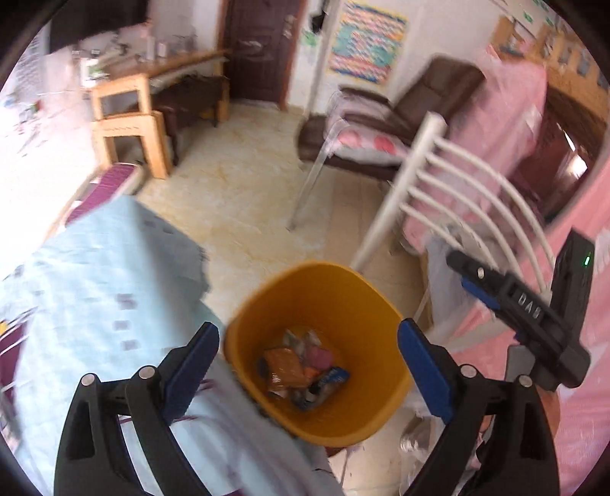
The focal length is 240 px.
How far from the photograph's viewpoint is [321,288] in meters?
0.365

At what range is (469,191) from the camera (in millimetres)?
839

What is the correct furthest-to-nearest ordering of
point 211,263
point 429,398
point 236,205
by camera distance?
point 236,205
point 211,263
point 429,398

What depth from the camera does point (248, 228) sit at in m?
1.153

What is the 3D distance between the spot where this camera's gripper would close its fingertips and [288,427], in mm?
149

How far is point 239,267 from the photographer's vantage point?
1.015 metres

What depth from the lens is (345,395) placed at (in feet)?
1.207

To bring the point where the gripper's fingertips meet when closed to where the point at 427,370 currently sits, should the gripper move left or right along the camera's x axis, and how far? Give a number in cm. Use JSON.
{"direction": "right", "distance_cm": 4.7}

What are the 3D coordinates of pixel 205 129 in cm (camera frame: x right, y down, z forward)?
(-89.7, -115.0, 170.2)

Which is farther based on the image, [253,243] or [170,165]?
[170,165]

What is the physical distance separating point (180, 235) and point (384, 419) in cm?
36.8

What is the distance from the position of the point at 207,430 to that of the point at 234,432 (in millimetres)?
17

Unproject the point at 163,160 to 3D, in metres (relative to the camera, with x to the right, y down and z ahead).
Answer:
(-0.895, -0.620, 1.170)

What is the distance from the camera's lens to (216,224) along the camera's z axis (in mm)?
1129

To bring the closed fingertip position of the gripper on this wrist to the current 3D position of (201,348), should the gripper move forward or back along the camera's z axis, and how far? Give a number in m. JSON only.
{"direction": "back", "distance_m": 0.044}

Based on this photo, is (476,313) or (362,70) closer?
(476,313)

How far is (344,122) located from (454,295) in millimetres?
780

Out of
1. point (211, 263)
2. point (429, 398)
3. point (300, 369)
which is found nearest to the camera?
point (429, 398)

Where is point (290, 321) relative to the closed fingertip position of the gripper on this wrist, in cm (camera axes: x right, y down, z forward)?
(-3.2, 8.4, 31.9)

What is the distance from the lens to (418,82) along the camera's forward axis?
0.850 m

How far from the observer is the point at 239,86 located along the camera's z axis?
2014 millimetres

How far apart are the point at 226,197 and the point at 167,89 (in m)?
1.035

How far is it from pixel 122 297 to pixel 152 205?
1.292 m

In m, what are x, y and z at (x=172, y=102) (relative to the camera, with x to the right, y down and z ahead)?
(-0.812, -0.956, 1.009)

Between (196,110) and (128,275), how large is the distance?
65.14 inches

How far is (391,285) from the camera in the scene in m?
1.111

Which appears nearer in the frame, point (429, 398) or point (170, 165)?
point (429, 398)
